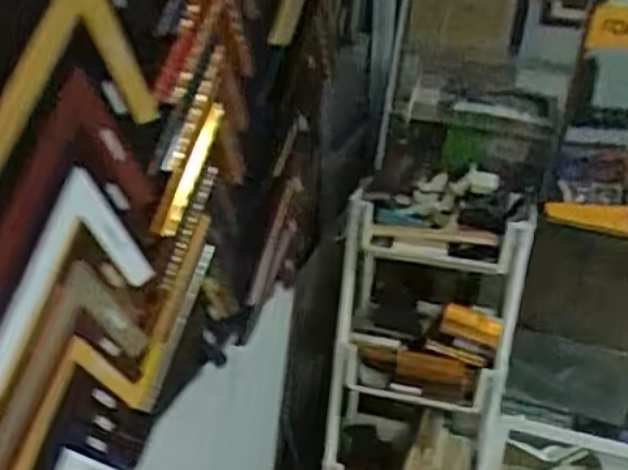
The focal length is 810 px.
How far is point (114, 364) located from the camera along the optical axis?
29.60 inches

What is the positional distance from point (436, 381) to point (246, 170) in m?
0.715

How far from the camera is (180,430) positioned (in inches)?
55.75

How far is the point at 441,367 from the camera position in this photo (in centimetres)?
156.2

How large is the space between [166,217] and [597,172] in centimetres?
102.3

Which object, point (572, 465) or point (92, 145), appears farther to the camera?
point (572, 465)

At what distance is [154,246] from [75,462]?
213 millimetres

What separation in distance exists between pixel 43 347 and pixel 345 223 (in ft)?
3.161

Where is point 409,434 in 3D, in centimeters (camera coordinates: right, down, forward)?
(21.3, 44.5, 181.0)

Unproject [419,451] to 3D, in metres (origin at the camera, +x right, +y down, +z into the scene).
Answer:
(0.205, 0.419, 1.568)

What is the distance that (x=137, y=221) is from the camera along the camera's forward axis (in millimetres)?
737

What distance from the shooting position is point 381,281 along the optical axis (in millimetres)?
1935

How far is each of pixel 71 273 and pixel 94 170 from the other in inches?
3.34

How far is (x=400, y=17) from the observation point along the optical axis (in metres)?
1.912

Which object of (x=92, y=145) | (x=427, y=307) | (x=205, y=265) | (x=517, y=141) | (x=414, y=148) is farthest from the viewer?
(x=414, y=148)

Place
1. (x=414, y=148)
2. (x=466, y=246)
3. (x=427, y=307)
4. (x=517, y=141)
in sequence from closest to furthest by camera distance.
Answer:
(x=466, y=246) → (x=427, y=307) → (x=517, y=141) → (x=414, y=148)

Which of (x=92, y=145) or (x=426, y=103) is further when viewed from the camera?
(x=426, y=103)

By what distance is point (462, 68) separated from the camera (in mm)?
1860

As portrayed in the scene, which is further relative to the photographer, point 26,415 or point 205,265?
point 205,265

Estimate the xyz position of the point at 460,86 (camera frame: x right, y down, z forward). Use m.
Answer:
(0.348, -0.353, 1.963)

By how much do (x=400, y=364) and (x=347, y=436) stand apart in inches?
14.41

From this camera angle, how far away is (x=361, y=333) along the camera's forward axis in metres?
1.633

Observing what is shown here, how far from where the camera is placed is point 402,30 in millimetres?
1904
